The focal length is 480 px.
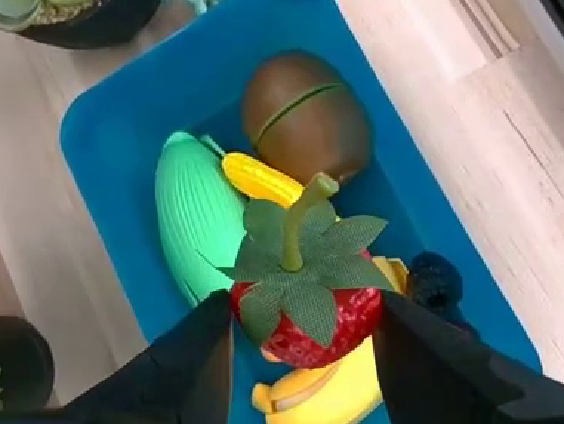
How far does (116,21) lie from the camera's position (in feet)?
0.78

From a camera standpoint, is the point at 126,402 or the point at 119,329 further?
the point at 119,329

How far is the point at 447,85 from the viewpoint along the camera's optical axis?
0.772 feet

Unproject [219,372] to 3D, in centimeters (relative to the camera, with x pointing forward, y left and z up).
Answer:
(8.1, 1.1, -2.7)

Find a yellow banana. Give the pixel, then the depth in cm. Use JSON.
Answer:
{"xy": [314, 398], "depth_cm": 20.5}

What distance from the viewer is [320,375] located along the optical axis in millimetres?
208

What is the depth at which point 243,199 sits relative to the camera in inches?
8.70

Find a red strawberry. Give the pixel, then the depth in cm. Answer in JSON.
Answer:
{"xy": [307, 316], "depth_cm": 9.1}

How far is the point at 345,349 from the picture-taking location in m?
0.09

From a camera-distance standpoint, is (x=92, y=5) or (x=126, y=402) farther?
(x=92, y=5)

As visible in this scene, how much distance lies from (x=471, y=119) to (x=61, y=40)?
205mm

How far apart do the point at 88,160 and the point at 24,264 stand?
0.11 metres

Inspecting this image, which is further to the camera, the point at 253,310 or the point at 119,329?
the point at 119,329

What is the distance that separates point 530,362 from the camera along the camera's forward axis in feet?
0.54

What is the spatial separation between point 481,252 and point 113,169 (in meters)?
0.18

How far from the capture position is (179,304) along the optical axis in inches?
8.51

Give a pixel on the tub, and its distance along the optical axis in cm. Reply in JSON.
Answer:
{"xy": [122, 126], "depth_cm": 22.5}

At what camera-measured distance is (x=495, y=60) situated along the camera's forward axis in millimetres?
232

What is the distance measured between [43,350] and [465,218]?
0.779ft

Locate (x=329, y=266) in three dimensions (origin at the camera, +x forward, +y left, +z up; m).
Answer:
(0.099, -0.010, -0.011)
